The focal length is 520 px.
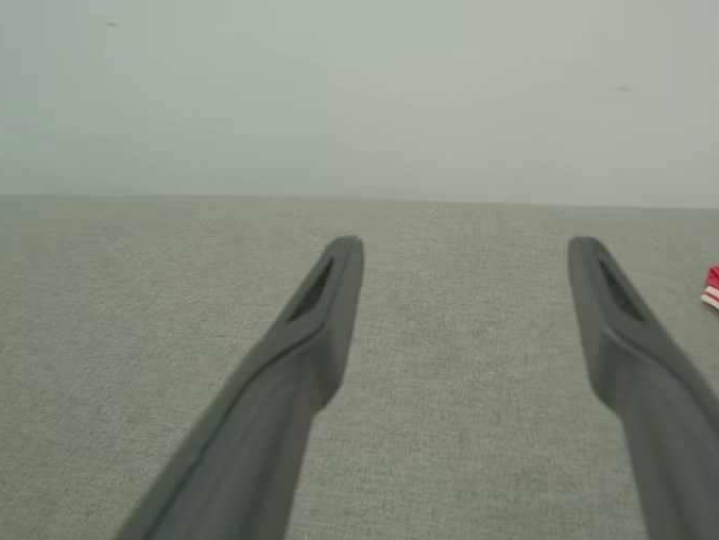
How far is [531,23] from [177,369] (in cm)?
51.3

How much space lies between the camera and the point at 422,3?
587 mm

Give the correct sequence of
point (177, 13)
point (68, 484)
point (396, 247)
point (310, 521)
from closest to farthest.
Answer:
point (310, 521) → point (68, 484) → point (396, 247) → point (177, 13)

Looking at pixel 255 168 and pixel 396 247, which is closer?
pixel 396 247

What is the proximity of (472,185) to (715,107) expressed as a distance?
31.7cm

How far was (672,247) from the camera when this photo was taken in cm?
37.4

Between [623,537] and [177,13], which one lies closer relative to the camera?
[623,537]

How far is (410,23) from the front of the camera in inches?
23.73

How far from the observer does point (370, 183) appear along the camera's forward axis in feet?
2.38

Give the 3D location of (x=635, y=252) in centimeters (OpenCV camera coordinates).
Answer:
(21.3, -1.2, 37.4)

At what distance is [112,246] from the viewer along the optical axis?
48.3 cm

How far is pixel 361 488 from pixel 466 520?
49 millimetres

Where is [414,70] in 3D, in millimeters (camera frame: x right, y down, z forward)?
(66, -248, 629)

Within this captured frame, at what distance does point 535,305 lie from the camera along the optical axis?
0.33 meters

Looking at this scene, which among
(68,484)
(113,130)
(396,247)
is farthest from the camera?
(113,130)

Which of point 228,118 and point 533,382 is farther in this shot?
point 228,118

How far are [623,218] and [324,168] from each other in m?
0.42

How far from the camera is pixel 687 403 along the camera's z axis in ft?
0.21

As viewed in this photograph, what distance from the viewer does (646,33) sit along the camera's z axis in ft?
1.73

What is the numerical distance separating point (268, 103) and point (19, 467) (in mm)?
529

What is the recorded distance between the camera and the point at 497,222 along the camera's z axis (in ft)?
1.46

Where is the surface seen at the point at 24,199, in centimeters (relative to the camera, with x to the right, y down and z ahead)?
(-37.9, -8.3, 66.2)
